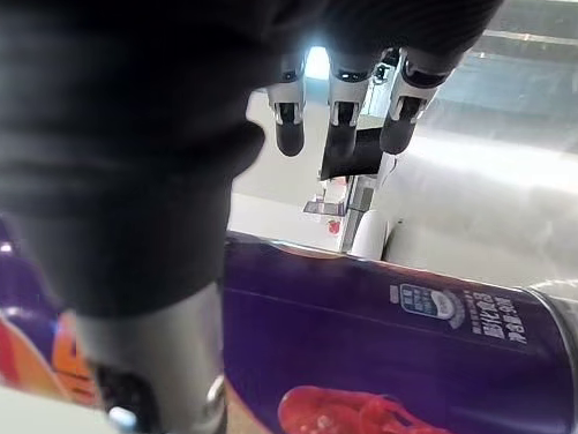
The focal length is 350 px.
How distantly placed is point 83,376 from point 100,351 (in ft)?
0.128

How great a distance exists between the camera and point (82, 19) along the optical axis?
3.8cm

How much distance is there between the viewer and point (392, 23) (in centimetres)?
8.1

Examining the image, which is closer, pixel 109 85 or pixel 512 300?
pixel 109 85

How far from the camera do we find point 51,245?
51mm

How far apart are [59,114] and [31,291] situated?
6.3 centimetres

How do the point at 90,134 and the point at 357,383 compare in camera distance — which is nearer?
the point at 90,134

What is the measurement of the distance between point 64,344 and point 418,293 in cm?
9.3

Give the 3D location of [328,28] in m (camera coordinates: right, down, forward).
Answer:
(0.009, -0.046, 0.084)

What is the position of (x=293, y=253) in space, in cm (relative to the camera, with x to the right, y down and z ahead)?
(0.1, 1.0, 10.0)

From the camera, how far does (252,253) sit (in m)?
0.097

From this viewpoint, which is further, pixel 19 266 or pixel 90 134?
pixel 19 266

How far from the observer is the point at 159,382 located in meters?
0.065

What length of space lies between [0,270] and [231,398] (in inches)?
2.54

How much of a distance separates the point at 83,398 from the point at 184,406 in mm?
41

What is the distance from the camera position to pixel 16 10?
3.7cm

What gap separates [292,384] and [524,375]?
56 mm

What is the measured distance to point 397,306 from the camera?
92mm

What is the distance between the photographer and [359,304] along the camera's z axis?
91mm

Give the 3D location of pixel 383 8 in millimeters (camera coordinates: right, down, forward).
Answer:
(21, -46, 76)

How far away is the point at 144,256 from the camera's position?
0.053 metres
